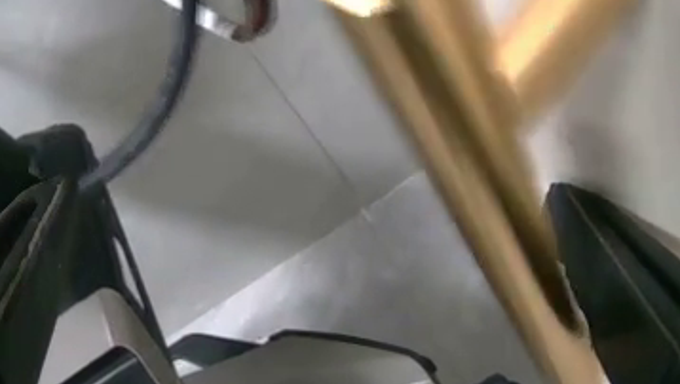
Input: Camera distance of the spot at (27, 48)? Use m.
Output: 0.580 m.
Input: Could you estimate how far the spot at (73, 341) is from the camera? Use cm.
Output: 36.9 cm.
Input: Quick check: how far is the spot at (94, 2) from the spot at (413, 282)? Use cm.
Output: 51.1 cm.
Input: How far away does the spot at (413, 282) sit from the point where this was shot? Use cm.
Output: 82.8 cm.
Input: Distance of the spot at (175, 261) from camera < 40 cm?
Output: No.
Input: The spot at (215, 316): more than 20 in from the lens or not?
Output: Yes.
